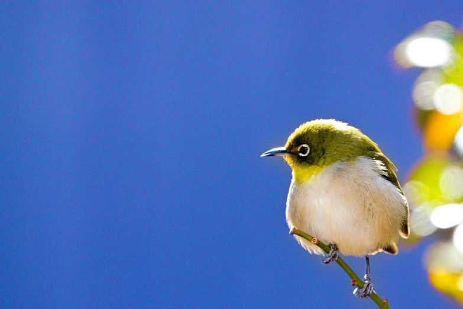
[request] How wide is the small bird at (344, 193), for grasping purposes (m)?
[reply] Approximately 0.051 m.
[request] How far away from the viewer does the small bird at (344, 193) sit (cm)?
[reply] 26.6 cm or so.
